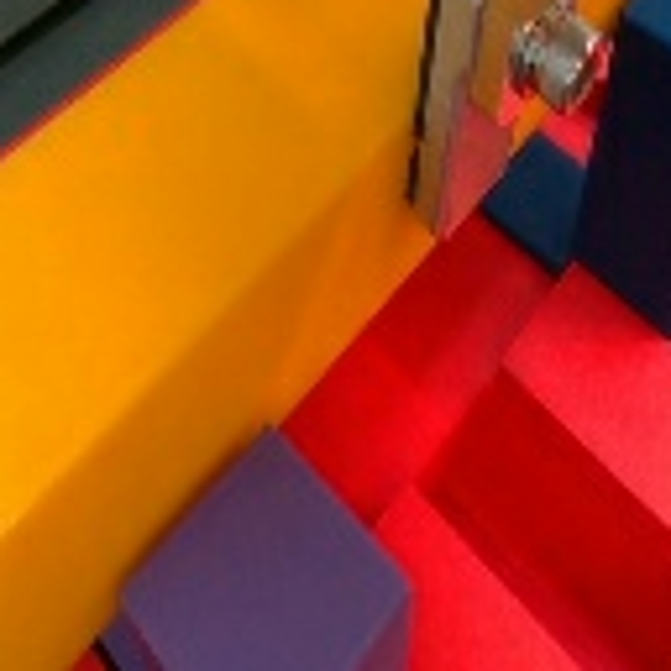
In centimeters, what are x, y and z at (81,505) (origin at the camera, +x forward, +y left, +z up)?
(10.0, 3.1, -1.5)

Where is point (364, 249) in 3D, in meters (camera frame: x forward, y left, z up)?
(0.131, -0.004, 0.010)

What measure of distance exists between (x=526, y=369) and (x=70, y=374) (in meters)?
0.13

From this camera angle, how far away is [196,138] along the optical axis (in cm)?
11.9

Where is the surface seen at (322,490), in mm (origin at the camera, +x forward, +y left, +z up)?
(122, 2, -17)

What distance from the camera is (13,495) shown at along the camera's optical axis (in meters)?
0.09

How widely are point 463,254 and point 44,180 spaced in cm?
14.1

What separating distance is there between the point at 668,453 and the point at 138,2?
25.5 centimetres

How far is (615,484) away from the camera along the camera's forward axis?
7.62 inches

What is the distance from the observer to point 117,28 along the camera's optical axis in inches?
13.25

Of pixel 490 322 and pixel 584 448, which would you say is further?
pixel 490 322

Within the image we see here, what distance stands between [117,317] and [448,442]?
12.7 cm

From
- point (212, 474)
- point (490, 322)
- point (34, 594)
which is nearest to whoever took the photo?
point (34, 594)

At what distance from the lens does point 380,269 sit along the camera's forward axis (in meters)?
0.14

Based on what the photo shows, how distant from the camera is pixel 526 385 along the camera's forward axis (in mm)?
202

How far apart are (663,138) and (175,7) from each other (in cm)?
22.8

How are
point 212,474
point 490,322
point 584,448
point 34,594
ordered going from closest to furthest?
point 34,594 < point 212,474 < point 584,448 < point 490,322

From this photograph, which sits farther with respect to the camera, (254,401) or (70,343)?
(254,401)

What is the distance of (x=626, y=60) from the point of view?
177 millimetres

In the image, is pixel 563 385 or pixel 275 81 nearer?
pixel 275 81

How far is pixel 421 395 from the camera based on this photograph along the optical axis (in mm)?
212

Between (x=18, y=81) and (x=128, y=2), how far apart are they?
0.178 feet

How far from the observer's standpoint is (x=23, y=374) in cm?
10.0
